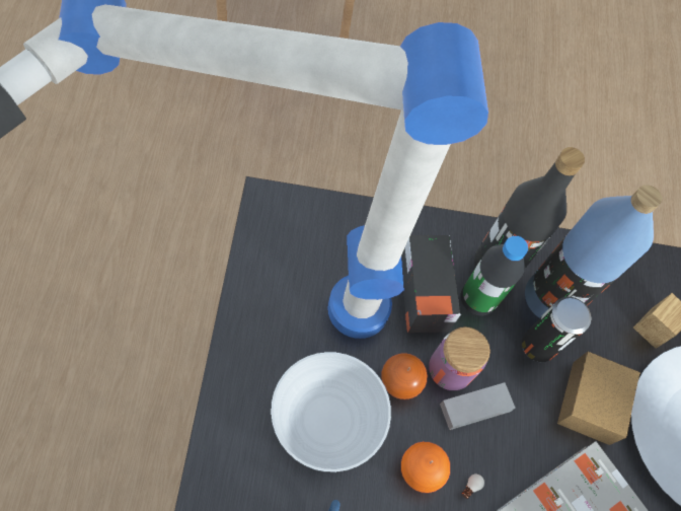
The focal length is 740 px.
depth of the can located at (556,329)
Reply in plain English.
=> The depth of the can located at (556,329) is 0.994 metres.
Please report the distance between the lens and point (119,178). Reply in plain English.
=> The camera sees point (119,178) at a depth of 2.122 metres.
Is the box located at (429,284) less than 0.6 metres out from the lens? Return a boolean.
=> false
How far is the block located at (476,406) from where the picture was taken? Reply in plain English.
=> Seen from the camera, the block located at (476,406) lies at a depth of 1.041 metres.
